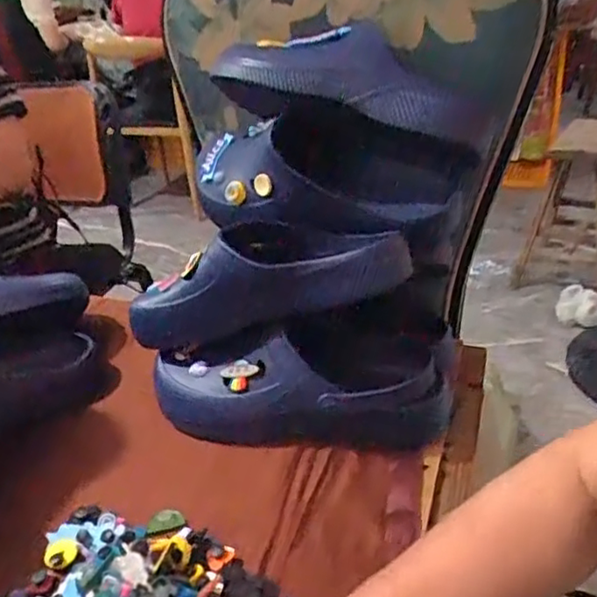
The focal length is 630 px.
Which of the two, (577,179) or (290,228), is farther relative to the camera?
(577,179)

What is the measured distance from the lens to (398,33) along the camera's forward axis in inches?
30.07

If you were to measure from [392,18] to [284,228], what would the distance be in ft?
0.95

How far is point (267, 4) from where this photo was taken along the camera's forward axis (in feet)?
2.21

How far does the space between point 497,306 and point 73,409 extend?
143.0 cm

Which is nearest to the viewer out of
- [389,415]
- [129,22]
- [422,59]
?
[389,415]

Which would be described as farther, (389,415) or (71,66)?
(71,66)

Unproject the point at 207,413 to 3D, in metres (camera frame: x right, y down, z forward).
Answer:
(-0.086, 0.109, 0.595)

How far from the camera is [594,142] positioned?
1.68 meters

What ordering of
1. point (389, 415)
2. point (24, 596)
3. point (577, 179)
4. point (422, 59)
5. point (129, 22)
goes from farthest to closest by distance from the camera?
1. point (577, 179)
2. point (129, 22)
3. point (422, 59)
4. point (389, 415)
5. point (24, 596)

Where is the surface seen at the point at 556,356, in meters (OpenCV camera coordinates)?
(0.653, 0.147, 1.593)

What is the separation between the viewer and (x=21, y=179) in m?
1.16

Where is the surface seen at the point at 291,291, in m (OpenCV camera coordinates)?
(-0.006, -0.007, 0.565)

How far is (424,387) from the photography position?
592 mm

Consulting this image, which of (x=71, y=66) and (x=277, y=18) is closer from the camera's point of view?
(x=277, y=18)

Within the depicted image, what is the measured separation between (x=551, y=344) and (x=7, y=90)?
1.37 meters

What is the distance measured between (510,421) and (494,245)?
0.82 meters

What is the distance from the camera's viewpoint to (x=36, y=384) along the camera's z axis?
63.1 centimetres

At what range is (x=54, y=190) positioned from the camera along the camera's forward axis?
1.37 metres

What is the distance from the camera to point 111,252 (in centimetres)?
137.1

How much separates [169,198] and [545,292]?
1569 millimetres

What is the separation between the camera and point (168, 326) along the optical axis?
61.3 cm

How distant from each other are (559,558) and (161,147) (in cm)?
244.4
